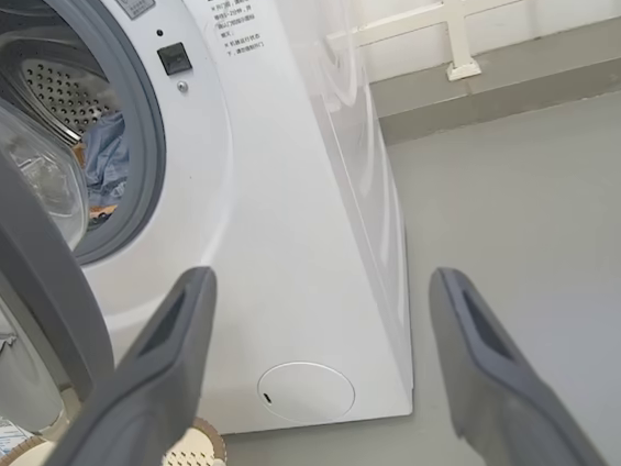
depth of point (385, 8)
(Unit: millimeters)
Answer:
1095 millimeters
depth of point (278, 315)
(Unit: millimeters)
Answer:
507 millimeters
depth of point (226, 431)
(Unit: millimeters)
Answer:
617 millimeters
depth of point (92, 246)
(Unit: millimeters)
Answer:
514 millimeters
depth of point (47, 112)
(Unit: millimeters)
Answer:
733 millimeters
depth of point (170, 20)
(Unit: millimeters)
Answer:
374 millimeters
